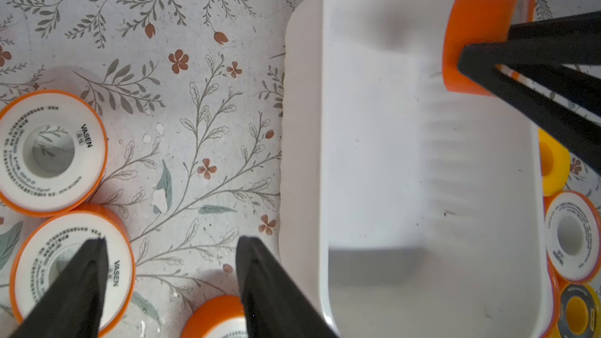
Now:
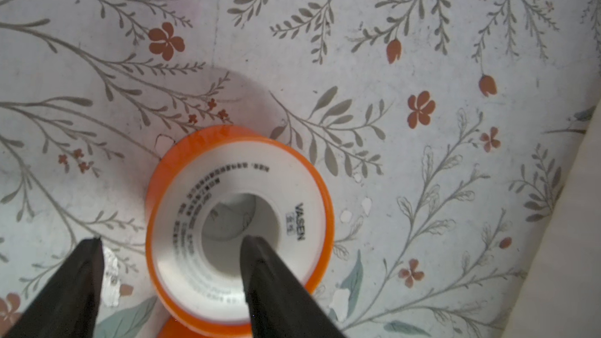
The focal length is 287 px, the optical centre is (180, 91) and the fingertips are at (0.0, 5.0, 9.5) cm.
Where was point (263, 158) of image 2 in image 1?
[53, 102]
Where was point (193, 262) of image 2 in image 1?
[21, 174]
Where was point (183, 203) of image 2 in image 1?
[7, 138]
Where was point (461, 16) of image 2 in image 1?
[188, 2]
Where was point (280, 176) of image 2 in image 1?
[66, 110]
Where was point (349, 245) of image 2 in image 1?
[155, 158]
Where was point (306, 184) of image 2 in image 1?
[85, 112]
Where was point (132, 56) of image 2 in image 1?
out of view
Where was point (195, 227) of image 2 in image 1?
[17, 151]
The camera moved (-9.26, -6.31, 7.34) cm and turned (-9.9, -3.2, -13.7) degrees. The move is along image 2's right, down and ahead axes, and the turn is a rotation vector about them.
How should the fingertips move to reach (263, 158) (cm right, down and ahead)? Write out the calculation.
Match in image 1: (53, 102)
Lens distortion: small
Corrected for the turn = (53, 102) rotated by (9.9, 3.2, 13.7) degrees = (77, 24)
Parallax in x = 77 - 263 = -186 px
Pixels from centre = 77 - 180 = -103 px
Depth = (focal length * move right - pixels from centre * move ahead) / parallax = (287 * (-9.26) - (-103) * 7.34) / (-186) = (-2657.62 - (-756.02)) / (-186) = -1901.6 / (-186) = 10.2 cm
Right of the camera = (x - centre x) * depth / focal length = (263 - 180) * 10.2 / 287 = 2.9 cm
Down from the camera = (y - centre y) * depth / focal length = (158 - 91) * 10.2 / 287 = 2.4 cm
Offset = (right, down, depth) - fingertips = (2.9, 2.4, 10.2) - (0.0, 5.0, 9.5) = (2.9, -2.6, 0.7) cm
Is that point where the fingertips would close? no
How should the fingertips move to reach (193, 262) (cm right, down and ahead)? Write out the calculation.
Match in image 1: (21, 174)
Lens distortion: small
Corrected for the turn = (21, 174) rotated by (9.9, 3.2, 13.7) degrees = (36, 86)
Parallax in y = 86 - 262 = -176 px
Pixels from centre = 86 - 91 = -5 px
Depth = (focal length * move down - pixels from centre * move ahead) / parallax = (287 * (-6.31) - (-5) * 7.34) / (-176) = (-1810.97 - (-36.7)) / (-176) = -1774.27 / (-176) = 10.1 cm
Right of the camera: about 0.5 cm
Down from the camera: about 5.7 cm
Offset = (right, down, depth) - fingertips = (0.5, 5.7, 10.1) - (0.0, 5.0, 9.5) = (0.5, 0.7, 0.6) cm
Is that point where the fingertips would close? yes
